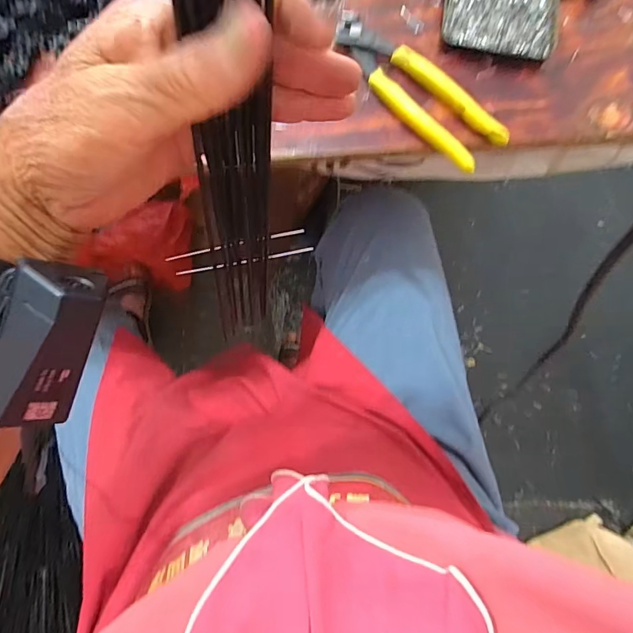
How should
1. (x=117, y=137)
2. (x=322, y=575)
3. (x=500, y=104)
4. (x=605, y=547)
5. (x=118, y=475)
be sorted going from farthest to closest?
(x=605, y=547) → (x=118, y=475) → (x=500, y=104) → (x=322, y=575) → (x=117, y=137)

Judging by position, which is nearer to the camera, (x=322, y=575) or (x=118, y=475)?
(x=322, y=575)

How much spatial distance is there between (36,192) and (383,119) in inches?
11.03

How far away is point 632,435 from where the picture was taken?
1.009 metres

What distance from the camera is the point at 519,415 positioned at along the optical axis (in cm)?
102.0

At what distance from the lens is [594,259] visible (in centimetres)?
102.7

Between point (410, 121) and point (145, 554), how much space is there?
415 millimetres

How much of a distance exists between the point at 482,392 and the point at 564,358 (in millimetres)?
193

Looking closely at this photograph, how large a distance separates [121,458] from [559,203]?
101.0 cm

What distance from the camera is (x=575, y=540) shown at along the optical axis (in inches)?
35.67

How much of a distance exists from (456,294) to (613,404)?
16.10 inches

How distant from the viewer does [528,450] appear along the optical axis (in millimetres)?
988

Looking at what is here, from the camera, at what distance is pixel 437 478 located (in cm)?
38.5

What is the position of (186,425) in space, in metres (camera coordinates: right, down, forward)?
(-0.140, 0.116, 0.460)

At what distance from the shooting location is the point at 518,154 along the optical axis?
424mm

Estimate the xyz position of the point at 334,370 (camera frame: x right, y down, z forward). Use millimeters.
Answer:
(17, 56, 467)

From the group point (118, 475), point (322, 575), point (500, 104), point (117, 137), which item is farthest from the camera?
point (118, 475)

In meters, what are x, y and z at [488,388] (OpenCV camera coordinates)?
(0.390, 0.163, 1.033)

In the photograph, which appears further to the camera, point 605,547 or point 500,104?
point 605,547

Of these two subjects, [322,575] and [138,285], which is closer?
[322,575]

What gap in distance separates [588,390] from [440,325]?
2.437ft

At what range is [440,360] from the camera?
0.454m

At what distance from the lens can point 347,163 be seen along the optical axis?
1.353 ft
